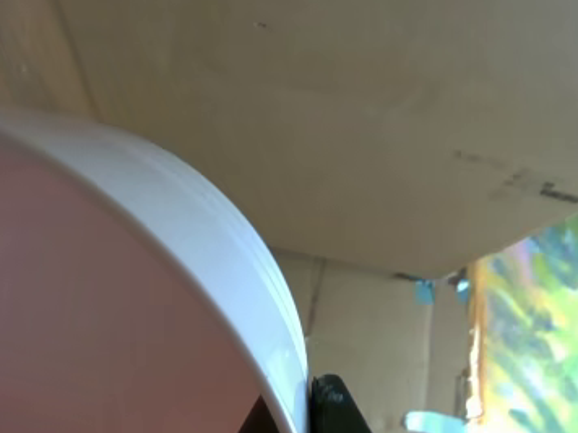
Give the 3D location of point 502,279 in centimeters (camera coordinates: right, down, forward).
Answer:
(57.2, 16.9, 139.1)

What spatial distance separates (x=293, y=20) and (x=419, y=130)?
0.24 meters

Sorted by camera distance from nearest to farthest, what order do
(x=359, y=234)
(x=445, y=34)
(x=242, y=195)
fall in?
(x=445, y=34)
(x=242, y=195)
(x=359, y=234)

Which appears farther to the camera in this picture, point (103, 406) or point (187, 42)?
point (187, 42)

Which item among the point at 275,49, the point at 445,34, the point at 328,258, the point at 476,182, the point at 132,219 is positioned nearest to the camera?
the point at 132,219

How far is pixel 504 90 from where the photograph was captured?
0.57 meters

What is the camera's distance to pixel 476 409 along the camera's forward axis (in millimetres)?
1264

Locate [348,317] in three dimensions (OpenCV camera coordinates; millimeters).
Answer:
(146, 245, 1288)

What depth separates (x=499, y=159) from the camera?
70.7cm

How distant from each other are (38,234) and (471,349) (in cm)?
134.3

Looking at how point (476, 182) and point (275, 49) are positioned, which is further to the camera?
point (476, 182)

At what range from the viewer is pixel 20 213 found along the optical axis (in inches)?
4.51

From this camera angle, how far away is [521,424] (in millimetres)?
1270

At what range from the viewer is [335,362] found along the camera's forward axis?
1.25 m

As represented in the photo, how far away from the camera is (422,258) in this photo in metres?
1.15

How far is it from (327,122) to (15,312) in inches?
24.08

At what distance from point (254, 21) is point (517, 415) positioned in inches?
45.92

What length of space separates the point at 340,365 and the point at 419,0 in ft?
3.10

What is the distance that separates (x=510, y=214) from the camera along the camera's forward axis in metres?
0.86

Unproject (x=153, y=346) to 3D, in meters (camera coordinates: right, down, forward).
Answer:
(-0.031, 0.030, 0.125)

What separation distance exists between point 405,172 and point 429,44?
0.29 metres

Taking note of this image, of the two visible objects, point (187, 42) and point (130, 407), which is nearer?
point (130, 407)

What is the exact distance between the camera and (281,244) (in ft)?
4.04
